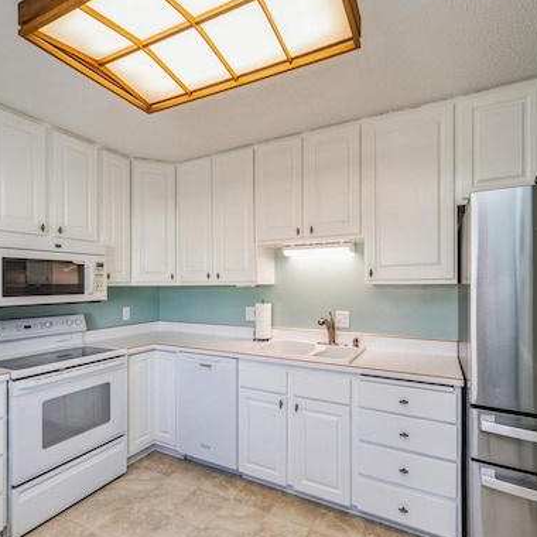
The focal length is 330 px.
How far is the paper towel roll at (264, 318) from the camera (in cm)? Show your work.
Edge pixels: (263, 301), (263, 340)
True size ≈ 33.1 cm
Size in the image = 340 − 301 = 39 px
Depth = focal length × true size ÷ size in the image = 330 × 33.1 ÷ 39 = 280.1 cm
